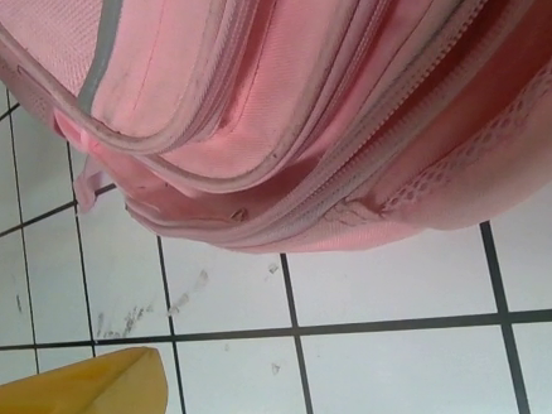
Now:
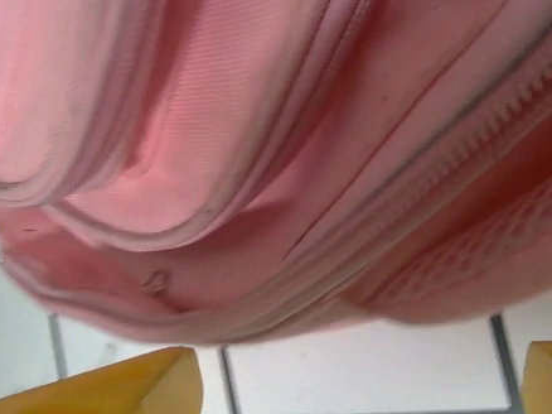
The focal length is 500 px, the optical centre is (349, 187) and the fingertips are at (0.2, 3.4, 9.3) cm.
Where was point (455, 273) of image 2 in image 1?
[433, 183]
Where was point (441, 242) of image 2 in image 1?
[433, 164]
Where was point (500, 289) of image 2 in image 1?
[462, 194]
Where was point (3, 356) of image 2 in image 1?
[124, 284]
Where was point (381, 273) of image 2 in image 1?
[389, 186]
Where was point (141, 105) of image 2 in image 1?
[236, 79]
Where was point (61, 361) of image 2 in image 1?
[166, 290]
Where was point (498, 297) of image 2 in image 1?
[460, 196]
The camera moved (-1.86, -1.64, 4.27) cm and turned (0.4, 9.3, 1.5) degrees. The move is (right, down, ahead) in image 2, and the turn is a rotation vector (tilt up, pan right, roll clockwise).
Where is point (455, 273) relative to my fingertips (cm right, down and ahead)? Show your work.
In image 1: (433, 183)
Lens distortion: small
Corrected for the turn = (433, 183) rotated by (-0.4, -9.3, -1.5) degrees = (351, 185)
Parallax in x = 351 - 455 = -104 px
Pixels from centre = 351 - 349 = 2 px
Depth = (focal length * move right - pixels from centre * move ahead) / parallax = (500 * (-1.86) - 2 * 4.27) / (-104) = (-930 - 8.54) / (-104) = -938.54 / (-104) = 9.0 cm
Right of the camera = (x - centre x) * depth / focal length = (455 - 349) * 9.0 / 500 = 1.9 cm
Down from the camera = (y - centre y) * depth / focal length = (273 - 187) * 9.0 / 500 = 1.5 cm
From the fingertips = (right, down, depth) - fingertips = (1.9, 1.5, 9.0) - (0.2, 3.4, 9.3) = (1.7, -1.9, -0.3) cm
Would the fingertips close on that exact spot? maybe
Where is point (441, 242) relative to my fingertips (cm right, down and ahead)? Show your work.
In image 1: (433, 164)
Lens distortion: small
Corrected for the turn = (433, 164) rotated by (-0.4, -9.3, -1.5) degrees = (350, 167)
Parallax in x = 350 - 441 = -91 px
Pixels from centre = 350 - 349 = 1 px
Depth = (focal length * move right - pixels from centre * move ahead) / parallax = (500 * (-1.86) - 1 * 4.27) / (-91) = (-930 - 4.27) / (-91) = -934.27 / (-91) = 10.3 cm
Right of the camera = (x - centre x) * depth / focal length = (441 - 349) * 10.3 / 500 = 1.9 cm
Down from the camera = (y - centre y) * depth / focal length = (242 - 187) * 10.3 / 500 = 1.1 cm
From the fingertips = (right, down, depth) - fingertips = (1.9, 1.1, 10.3) - (0.2, 3.4, 9.3) = (1.7, -2.3, 1.0) cm
Would the fingertips close on that exact spot? no
